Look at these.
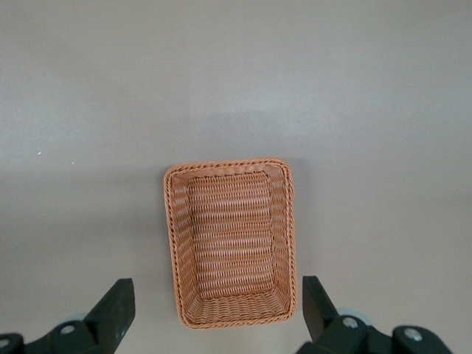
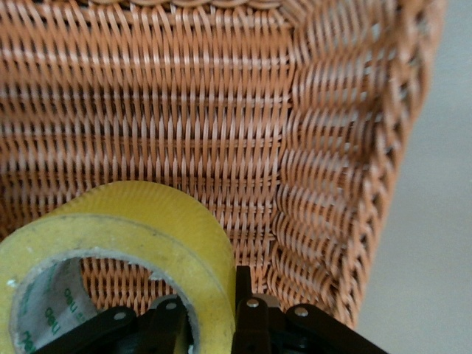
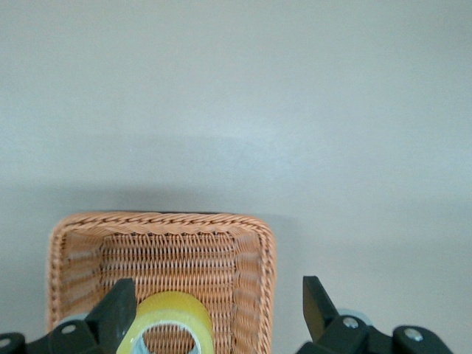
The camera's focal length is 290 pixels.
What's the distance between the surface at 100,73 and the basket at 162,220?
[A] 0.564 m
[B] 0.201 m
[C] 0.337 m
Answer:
B
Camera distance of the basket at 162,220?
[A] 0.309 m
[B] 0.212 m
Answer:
A
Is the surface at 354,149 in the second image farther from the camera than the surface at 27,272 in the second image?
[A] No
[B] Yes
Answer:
B
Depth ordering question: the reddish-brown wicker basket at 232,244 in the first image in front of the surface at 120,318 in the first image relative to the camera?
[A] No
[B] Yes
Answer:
A
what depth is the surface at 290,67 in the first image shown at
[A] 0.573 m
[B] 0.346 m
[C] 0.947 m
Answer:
A
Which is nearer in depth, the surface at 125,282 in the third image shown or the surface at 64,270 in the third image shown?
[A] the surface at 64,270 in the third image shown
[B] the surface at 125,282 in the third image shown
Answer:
B
